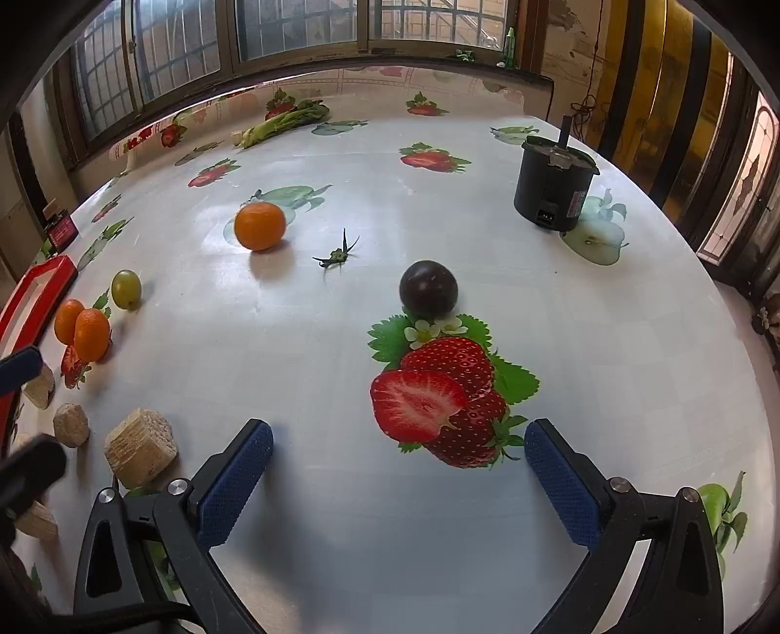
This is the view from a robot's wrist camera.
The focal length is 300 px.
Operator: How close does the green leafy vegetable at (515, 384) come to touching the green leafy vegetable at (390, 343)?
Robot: Roughly 37 mm
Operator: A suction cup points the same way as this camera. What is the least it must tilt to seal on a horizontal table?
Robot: Roughly 39°
